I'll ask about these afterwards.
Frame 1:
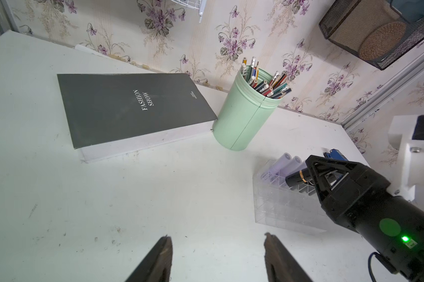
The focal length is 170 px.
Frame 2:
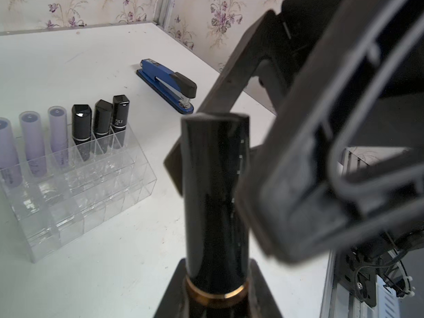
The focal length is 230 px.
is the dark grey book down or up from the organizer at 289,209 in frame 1 Up.
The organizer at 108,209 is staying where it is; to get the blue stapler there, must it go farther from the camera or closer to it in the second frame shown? Closer.
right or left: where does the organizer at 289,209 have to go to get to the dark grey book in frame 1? Left.
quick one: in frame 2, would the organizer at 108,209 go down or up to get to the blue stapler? Up.
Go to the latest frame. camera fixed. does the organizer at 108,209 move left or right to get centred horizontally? Right.
